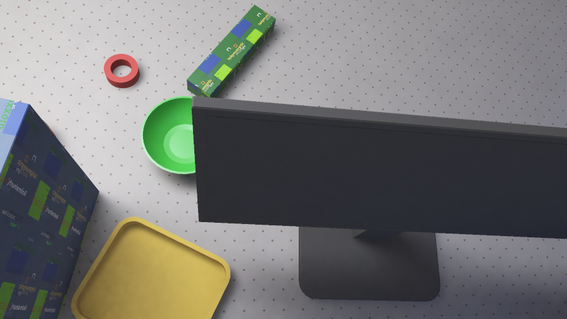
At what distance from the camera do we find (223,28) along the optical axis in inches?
31.62

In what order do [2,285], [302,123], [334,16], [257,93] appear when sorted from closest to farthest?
1. [302,123]
2. [2,285]
3. [257,93]
4. [334,16]

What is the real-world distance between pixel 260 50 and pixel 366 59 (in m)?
0.192

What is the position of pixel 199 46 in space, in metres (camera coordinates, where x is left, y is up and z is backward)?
(0.144, 0.193, -0.784)

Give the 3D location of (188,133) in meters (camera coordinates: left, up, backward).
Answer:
(0.150, 0.042, -0.724)

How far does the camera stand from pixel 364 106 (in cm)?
79.6

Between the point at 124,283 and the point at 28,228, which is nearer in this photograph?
the point at 28,228

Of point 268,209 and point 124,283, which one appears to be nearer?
point 268,209

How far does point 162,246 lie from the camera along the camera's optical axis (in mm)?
660

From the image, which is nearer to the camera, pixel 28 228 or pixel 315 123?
pixel 315 123

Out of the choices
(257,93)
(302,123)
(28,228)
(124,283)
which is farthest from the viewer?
(257,93)

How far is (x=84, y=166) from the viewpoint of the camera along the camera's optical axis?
68.4 cm

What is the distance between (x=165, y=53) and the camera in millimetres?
769

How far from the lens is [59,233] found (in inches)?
21.60

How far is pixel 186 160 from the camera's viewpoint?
0.708 m

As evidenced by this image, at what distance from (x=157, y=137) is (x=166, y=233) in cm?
15.3

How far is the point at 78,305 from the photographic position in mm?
612

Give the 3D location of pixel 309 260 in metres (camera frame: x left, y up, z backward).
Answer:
(-0.039, -0.150, -0.681)

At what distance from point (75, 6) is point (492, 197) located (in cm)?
70.8

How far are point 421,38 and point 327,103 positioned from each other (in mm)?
242

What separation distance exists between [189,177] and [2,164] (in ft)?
1.090

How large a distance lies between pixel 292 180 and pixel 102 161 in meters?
0.410

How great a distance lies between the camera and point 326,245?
27.24 inches
